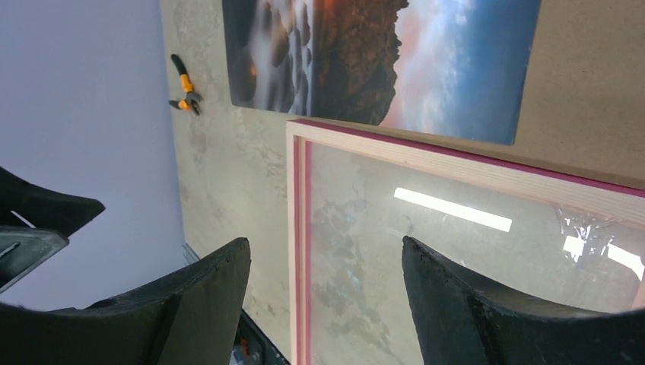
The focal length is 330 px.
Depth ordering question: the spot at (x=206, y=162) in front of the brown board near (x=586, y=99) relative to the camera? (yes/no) no
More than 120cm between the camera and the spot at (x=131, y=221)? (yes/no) no
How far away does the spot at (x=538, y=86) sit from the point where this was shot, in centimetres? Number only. 20
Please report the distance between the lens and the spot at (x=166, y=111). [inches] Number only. 28
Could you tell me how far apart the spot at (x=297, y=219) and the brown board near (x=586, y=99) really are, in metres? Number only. 0.31
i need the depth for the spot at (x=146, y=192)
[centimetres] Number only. 75
